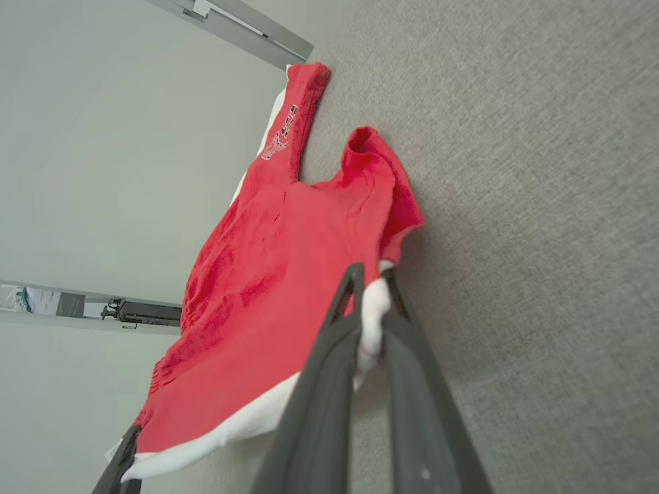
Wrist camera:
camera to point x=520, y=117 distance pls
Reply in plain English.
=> It's 12.0 cm away.
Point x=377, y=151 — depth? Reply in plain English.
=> Point x=377, y=151 sits about 17.8 cm away.
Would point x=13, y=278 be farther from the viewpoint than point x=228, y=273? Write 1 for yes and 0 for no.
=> 1
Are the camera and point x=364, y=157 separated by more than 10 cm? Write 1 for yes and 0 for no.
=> 1
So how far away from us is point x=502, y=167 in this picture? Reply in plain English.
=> Its depth is about 12.2 cm.
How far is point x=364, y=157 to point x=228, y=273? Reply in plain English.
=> That's roughly 18.9 cm.
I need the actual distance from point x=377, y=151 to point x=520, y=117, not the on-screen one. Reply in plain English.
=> It's about 7.4 cm.
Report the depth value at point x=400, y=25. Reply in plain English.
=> Approximately 20.4 cm.
